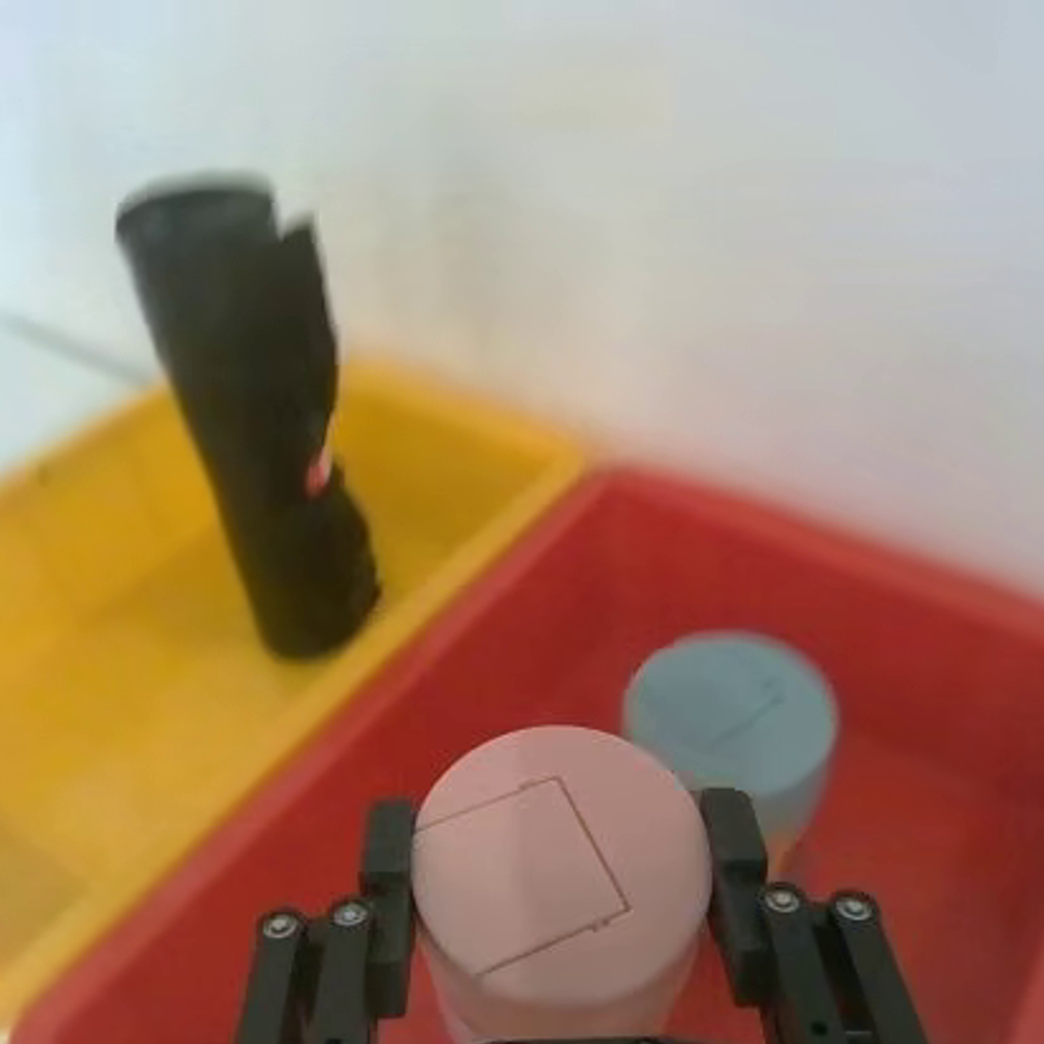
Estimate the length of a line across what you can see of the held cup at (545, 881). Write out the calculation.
True size ~ 4.6 cm
Opposite edges: (414, 888), (710, 874)
Apparent size = sqrt((710 - 414)**2 + (888 - 874)**2) = 296 px
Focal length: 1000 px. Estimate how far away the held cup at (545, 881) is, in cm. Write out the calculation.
Distance = focal length * true size / apparent size = 1000 * 4.6 / 296 = 15.5 cm
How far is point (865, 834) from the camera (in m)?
0.302
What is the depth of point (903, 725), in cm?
31.3
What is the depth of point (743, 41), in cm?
25.4
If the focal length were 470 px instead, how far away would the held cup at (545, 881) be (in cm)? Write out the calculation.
Distance = focal length * true size / apparent size = 470 * 4.6 / 296 = 7.3 cm
